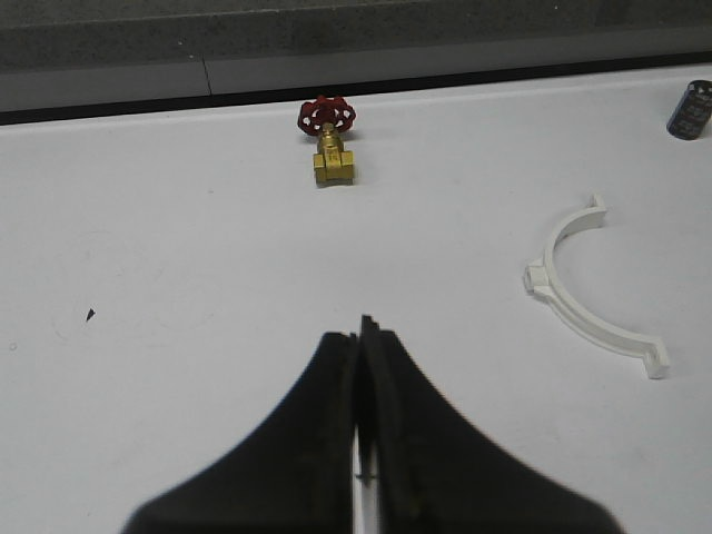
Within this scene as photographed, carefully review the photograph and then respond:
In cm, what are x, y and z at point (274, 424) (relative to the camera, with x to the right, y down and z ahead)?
(-1.2, 2.7, 8.1)

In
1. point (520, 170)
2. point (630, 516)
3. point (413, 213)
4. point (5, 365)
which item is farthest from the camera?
point (520, 170)

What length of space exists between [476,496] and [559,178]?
450 mm

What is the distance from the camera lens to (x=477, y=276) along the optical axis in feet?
1.34

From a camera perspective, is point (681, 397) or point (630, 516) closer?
point (630, 516)

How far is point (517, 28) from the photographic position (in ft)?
1.69

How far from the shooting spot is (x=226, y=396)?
352 mm

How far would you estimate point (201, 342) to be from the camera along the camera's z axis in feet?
1.24

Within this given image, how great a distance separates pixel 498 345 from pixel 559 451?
0.244 feet

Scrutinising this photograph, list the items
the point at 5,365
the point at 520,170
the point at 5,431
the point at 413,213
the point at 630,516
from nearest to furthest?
the point at 630,516
the point at 5,431
the point at 5,365
the point at 413,213
the point at 520,170

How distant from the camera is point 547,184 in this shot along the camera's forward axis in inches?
18.48

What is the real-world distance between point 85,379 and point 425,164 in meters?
0.31

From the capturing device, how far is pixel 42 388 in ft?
1.17

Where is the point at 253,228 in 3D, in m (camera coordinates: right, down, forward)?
(-0.084, -0.011, 0.441)

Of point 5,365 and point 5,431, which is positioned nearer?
point 5,431

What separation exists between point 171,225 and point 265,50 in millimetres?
183

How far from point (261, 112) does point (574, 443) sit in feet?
1.28

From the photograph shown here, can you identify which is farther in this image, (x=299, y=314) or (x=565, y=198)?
(x=565, y=198)

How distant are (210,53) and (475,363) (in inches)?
13.87

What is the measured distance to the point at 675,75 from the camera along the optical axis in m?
0.57

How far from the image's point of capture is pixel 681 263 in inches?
16.32

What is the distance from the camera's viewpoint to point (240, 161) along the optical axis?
49.0 cm

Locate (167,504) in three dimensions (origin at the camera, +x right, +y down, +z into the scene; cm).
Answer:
(-2.0, 2.8, 5.9)
